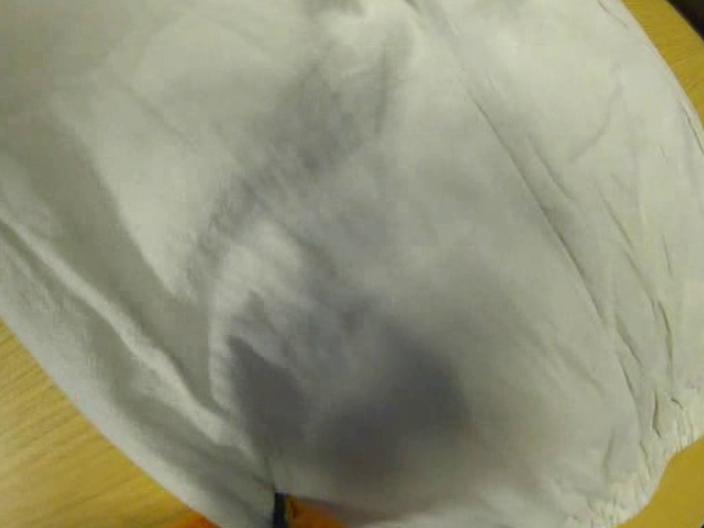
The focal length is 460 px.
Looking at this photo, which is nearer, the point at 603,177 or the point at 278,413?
the point at 278,413

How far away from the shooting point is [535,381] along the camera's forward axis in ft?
0.459

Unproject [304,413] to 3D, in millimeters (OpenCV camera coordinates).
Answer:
(-12, 48, 118)

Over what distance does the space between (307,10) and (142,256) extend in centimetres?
10.7

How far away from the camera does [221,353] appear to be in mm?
112

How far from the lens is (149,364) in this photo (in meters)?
0.106

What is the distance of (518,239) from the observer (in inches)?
5.53

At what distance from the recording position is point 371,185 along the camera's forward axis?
0.417ft

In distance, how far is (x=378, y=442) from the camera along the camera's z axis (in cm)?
12.3

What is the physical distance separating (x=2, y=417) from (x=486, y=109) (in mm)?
194

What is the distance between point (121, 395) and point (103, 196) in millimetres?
63

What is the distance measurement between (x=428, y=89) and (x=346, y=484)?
143 millimetres

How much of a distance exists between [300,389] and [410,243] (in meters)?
0.057

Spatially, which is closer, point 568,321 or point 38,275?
point 38,275

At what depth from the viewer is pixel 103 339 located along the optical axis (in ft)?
0.337

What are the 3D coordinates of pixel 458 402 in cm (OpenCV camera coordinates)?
(3.5, 4.7, 13.1)

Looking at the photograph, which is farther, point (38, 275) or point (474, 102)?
point (474, 102)

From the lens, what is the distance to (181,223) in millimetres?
111

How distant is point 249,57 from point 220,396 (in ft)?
0.373

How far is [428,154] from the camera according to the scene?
0.133 m

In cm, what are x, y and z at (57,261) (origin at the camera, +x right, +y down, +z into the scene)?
(-7.9, -0.3, 10.1)
